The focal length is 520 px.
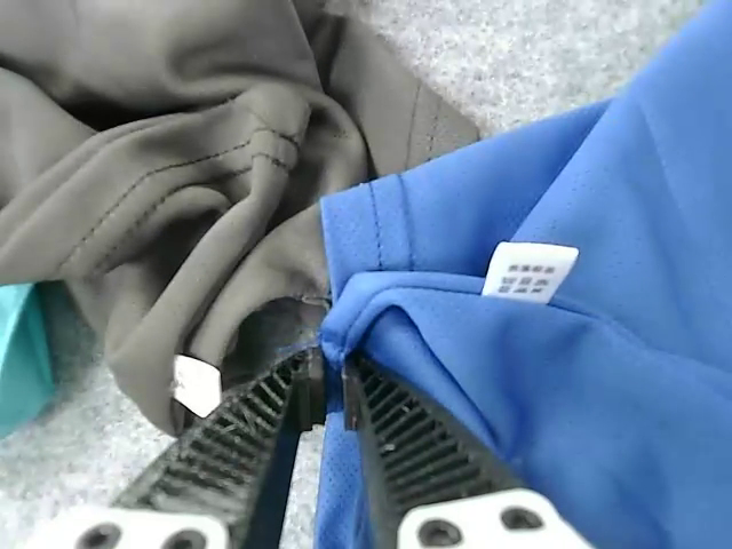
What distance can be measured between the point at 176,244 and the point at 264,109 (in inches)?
1.48

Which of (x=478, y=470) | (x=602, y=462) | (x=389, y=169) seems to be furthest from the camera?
(x=389, y=169)

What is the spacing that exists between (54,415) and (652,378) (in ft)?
0.52

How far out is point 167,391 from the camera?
0.395 feet

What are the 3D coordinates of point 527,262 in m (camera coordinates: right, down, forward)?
(0.032, -0.001, 0.095)

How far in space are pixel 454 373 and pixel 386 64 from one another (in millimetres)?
80

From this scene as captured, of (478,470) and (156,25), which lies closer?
(478,470)

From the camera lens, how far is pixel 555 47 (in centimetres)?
13.5

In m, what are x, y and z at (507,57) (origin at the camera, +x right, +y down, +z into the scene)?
(0.041, -0.056, 0.137)

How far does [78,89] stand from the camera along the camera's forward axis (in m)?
0.13

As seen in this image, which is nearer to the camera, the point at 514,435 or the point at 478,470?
the point at 478,470

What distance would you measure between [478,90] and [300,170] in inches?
2.07

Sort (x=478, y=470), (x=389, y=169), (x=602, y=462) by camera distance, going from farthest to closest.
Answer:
(x=389, y=169)
(x=602, y=462)
(x=478, y=470)

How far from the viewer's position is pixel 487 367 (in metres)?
0.11

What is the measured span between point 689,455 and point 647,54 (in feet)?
0.31

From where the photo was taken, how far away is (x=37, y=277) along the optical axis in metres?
0.12

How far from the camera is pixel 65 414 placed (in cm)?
15.4

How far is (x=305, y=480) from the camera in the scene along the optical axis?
13.0cm

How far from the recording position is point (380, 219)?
110 millimetres

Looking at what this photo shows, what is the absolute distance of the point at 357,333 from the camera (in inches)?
4.37

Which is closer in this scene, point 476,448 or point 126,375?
point 476,448

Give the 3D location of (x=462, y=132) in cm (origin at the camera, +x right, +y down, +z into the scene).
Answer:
(2.7, -3.4, 12.9)

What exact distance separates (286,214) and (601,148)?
7.3 cm
